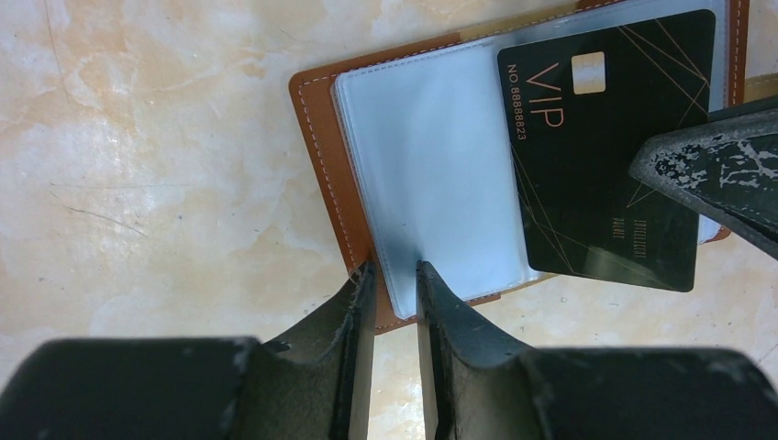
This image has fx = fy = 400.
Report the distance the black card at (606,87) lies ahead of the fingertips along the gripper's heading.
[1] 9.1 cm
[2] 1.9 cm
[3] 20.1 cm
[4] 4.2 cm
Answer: 2
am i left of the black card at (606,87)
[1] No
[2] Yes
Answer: 2
